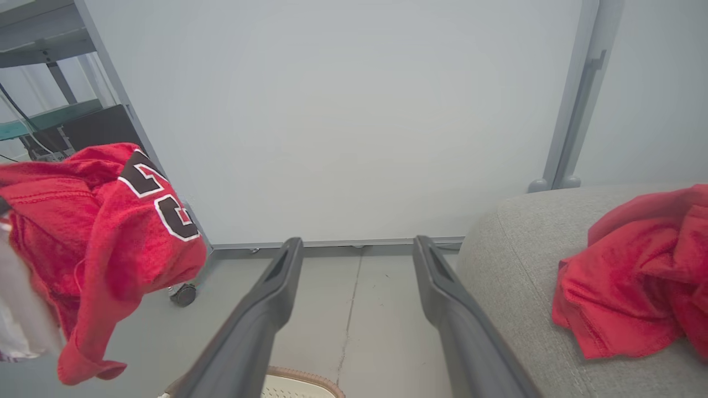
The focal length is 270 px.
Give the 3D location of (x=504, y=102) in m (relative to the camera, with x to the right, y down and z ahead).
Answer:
(0.318, -0.252, 0.564)

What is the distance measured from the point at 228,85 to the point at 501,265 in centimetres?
63.7

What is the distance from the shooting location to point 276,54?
0.554m

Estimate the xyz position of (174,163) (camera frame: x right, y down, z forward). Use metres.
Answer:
(-0.479, -0.157, 0.722)

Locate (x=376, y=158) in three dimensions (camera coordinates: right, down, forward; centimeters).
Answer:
(5.6, -15.4, 66.0)

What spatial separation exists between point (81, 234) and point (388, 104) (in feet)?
1.806

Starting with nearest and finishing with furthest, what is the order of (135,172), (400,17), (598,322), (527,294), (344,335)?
(598,322), (135,172), (527,294), (400,17), (344,335)

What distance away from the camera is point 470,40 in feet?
1.672

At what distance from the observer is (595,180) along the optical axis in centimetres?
63.5

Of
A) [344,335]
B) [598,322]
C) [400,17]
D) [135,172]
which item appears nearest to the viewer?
[598,322]

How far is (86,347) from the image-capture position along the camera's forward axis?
0.519 feet

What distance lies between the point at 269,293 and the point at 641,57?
79.0 cm

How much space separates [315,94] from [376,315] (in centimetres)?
53.5

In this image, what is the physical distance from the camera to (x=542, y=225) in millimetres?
323

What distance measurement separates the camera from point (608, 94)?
0.533 m

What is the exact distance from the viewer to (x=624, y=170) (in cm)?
61.5

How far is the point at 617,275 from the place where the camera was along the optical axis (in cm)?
20.2

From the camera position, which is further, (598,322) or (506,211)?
(506,211)

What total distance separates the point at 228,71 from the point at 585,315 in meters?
0.707

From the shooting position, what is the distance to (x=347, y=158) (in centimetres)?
66.7

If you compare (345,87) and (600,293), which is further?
(345,87)

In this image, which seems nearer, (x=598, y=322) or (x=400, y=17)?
(x=598, y=322)

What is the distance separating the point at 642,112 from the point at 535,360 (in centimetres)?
65.5
